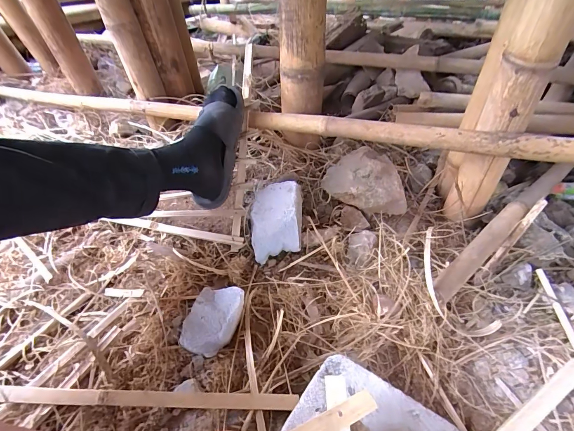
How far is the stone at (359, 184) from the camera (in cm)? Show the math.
Opposite edges: (321, 183), (402, 184)
Real size ≈ 18.7 cm
Size in pixels = sqrt((402 - 321)^2 + (184 - 183)^2) = 81 px
Focal length ≈ 320 px
Distance from the camera = focal length * real size / size in pixels = 320 * 18.7 / 81 = 73.9 cm
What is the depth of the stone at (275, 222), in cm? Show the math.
Opposite edges: (275, 182), (275, 256)
Real size ≈ 15.3 cm
Size in pixels = 256 - 182 = 74 px
Distance from the camera = focal length * real size / size in pixels = 320 * 15.3 / 74 = 66.2 cm
